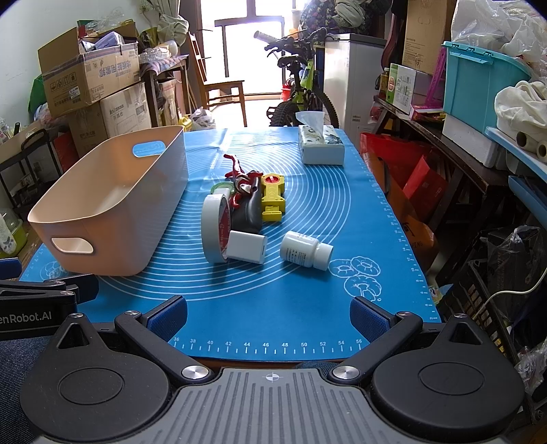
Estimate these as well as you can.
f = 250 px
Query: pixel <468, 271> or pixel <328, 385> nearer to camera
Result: pixel <328, 385>
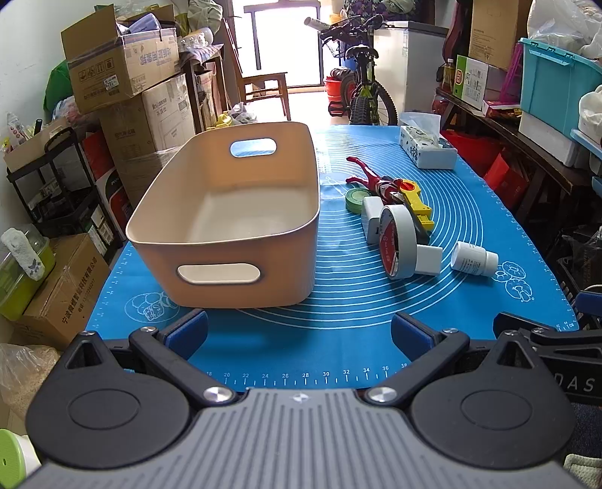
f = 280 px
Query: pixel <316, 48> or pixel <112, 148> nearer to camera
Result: pixel <112, 148>
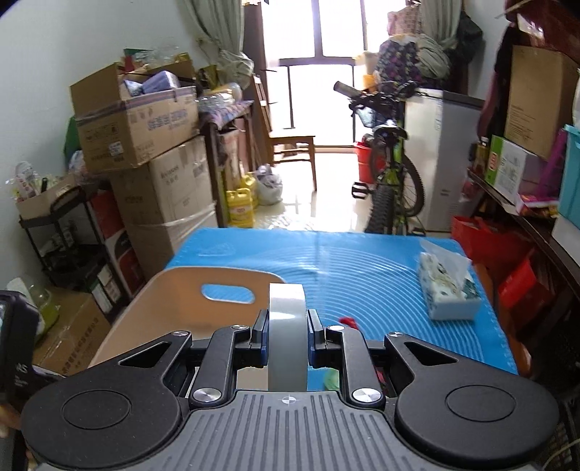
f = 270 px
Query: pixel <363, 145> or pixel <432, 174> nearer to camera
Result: pixel <432, 174>
